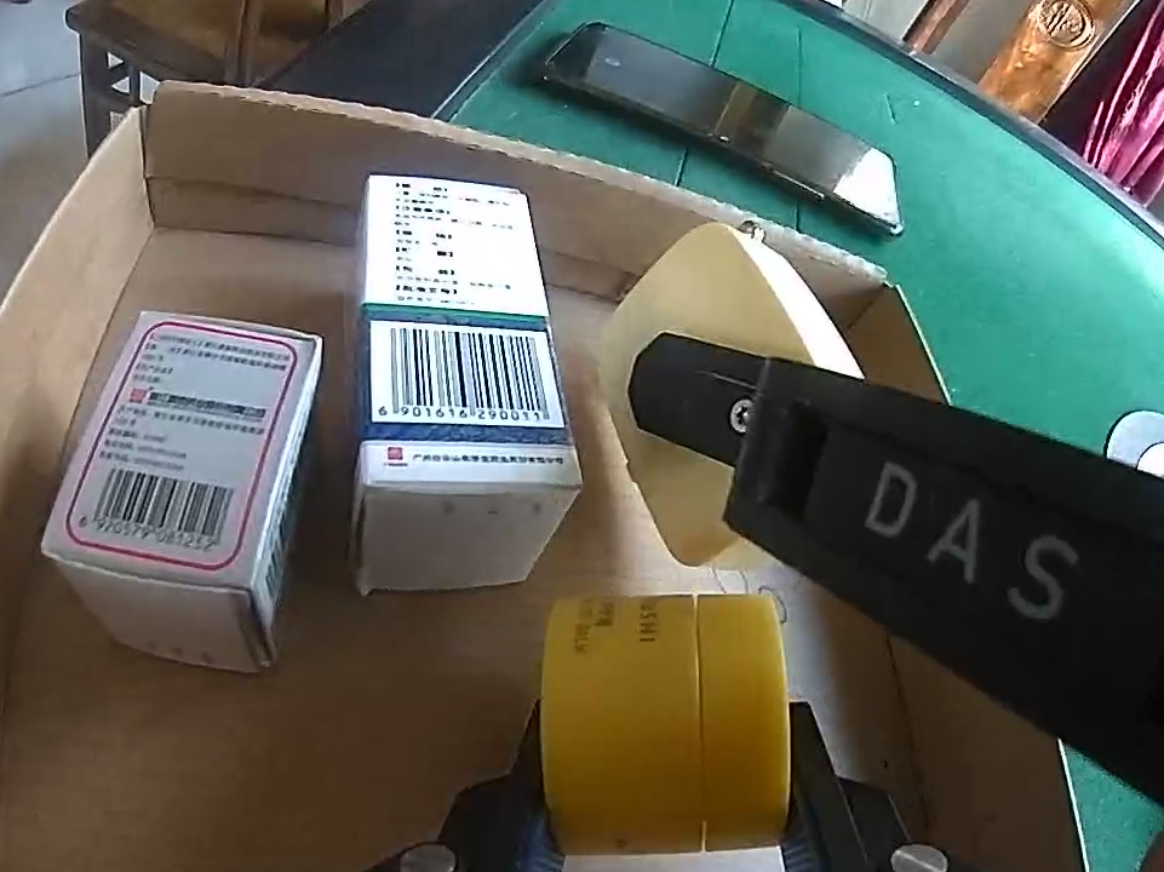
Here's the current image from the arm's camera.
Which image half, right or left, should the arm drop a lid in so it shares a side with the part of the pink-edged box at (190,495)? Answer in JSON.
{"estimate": "left"}
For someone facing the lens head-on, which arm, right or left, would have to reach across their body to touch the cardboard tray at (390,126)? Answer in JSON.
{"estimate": "left"}
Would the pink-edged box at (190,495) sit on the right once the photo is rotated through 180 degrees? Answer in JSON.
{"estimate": "yes"}
